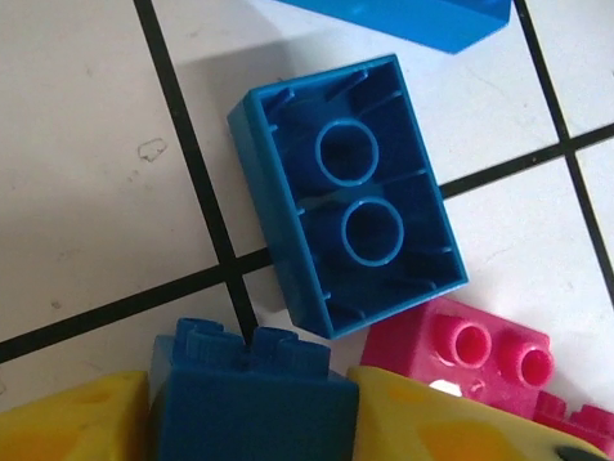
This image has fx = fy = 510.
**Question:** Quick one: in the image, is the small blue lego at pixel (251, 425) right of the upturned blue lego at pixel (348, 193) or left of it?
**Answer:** Left.

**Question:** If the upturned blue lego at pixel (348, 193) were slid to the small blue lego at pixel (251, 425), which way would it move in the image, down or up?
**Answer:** Down.

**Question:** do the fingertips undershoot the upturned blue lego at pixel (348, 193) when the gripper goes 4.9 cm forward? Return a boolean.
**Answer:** False

